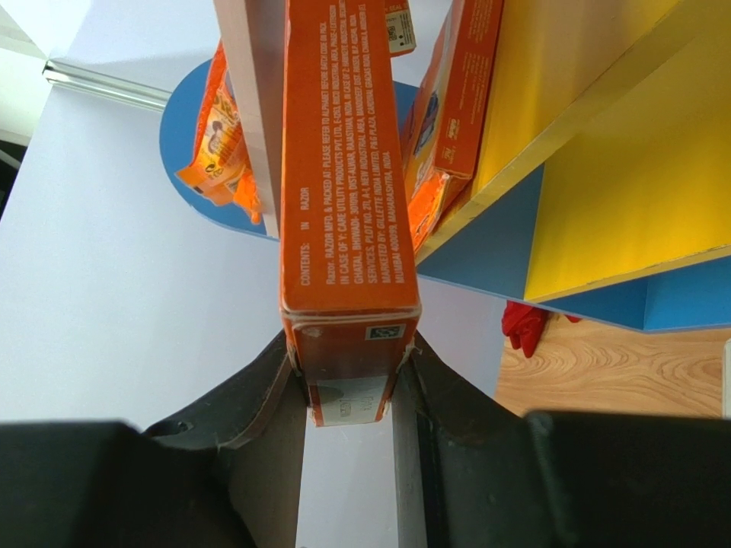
Report the point-to-point distance between point column 515, row 347 and the orange razor box at column 342, row 172. Measure in cm. Reply in plain English.
Best guess: 74.3 centimetres.
Q: distance between point column 343, row 89 and point column 91, row 208 (cm)? Reply in plain English.
I get 91.4 centimetres.
Is the orange razor box at column 342, row 172 nearer to the point the photo was taken from than point column 192, row 286?
yes
Point column 34, row 180: how much farther than point column 663, row 394 (cm)? Reply in plain English.
Around 38.5 centimetres deeper.
From the camera, how far is point column 477, row 60 (cm)? Reply in plain English.
Roughly 28.5 centimetres.
